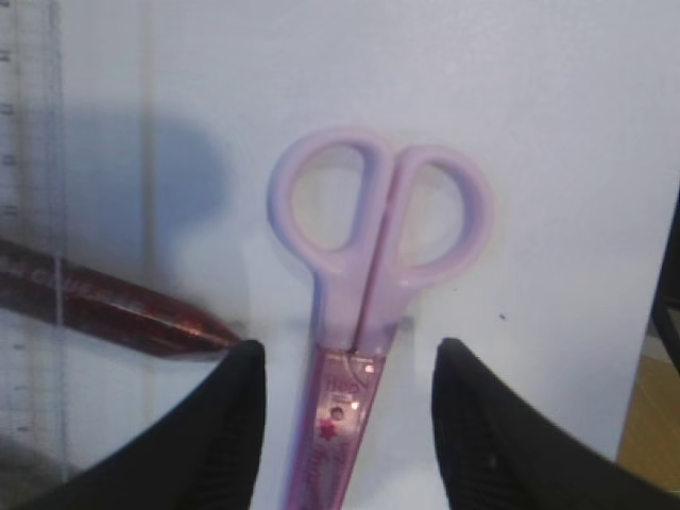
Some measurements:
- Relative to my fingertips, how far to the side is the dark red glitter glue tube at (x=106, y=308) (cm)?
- left by 5.4 centimeters
